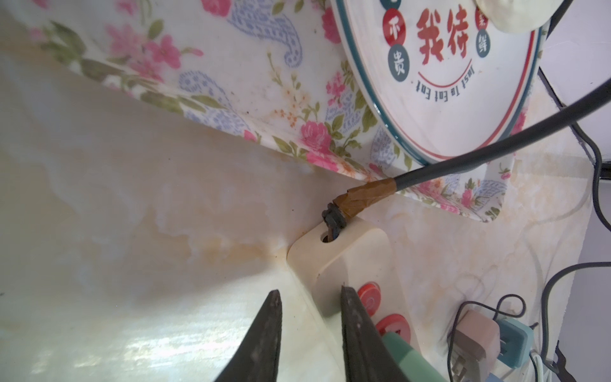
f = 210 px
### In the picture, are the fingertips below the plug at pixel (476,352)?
No

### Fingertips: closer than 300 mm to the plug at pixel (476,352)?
Yes

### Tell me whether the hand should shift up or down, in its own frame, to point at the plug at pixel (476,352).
Down

